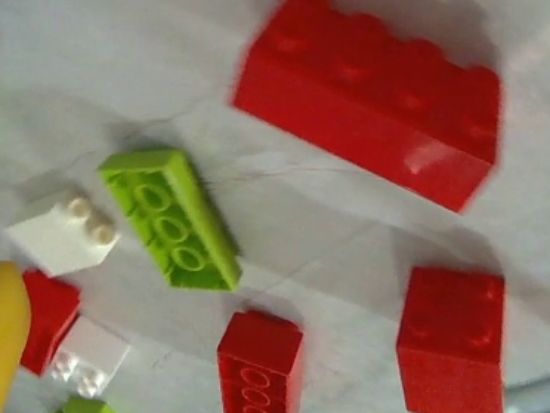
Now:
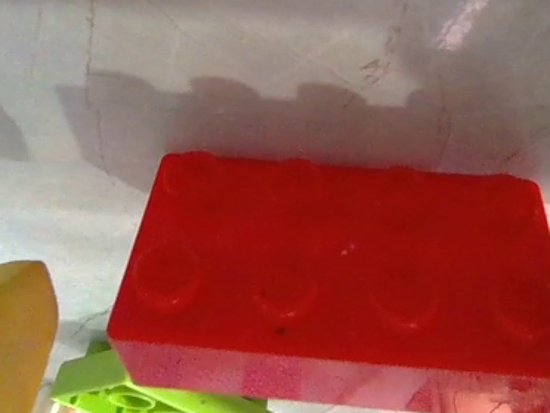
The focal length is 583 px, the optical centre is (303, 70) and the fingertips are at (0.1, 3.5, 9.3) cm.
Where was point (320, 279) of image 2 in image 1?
[370, 69]
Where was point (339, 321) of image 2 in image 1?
[375, 91]
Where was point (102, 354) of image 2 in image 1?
[148, 152]
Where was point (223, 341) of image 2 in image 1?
[314, 79]
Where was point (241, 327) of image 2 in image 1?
[323, 76]
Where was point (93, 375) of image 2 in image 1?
[140, 161]
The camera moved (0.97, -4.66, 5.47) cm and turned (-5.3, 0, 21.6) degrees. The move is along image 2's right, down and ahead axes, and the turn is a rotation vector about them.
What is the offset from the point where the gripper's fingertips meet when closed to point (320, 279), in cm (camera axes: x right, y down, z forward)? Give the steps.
Match in image 1: (370, 69)
Lens distortion: small
Without the rotation = (370, 69) rotated by (5.3, 0, -21.6) degrees = (355, -9)
Shift in y = -9 − 279 = -288 px
Pixels from centre = -9 − 70 = -79 px
Depth = (focal length × move down − pixels from centre × move ahead) / shift = (583 × (-4.66) − (-79) × 5.47) / (-288) = (-2716.78 − (-432.13)) / (-288) = -2284.65 / (-288) = 7.9 cm
Right of the camera = (x − centre x) × depth / focal length = (320 − 303) × 7.9 / 583 = 0.2 cm
Down from the camera = (y − centre y) × depth / focal length = (279 − 70) × 7.9 / 583 = 2.8 cm
From the fingertips = (right, down, depth) − fingertips = (0.2, 2.8, 7.9) − (0.1, 3.5, 9.3) = (0.1, -0.7, -1.4) cm
Between the fingers? maybe
